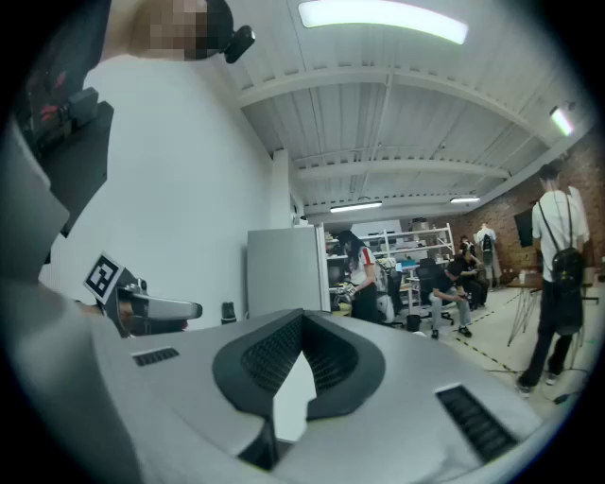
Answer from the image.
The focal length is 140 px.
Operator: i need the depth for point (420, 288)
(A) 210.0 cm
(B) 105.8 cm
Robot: A
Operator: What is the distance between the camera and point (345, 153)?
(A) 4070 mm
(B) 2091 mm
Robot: B
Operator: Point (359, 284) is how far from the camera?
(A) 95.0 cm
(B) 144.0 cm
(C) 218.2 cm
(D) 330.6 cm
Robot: B
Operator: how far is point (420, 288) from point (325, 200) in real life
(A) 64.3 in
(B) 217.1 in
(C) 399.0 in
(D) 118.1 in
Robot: D
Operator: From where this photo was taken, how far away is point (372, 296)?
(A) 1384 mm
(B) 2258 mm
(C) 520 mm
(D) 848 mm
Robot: A
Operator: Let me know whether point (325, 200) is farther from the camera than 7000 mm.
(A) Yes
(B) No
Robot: B
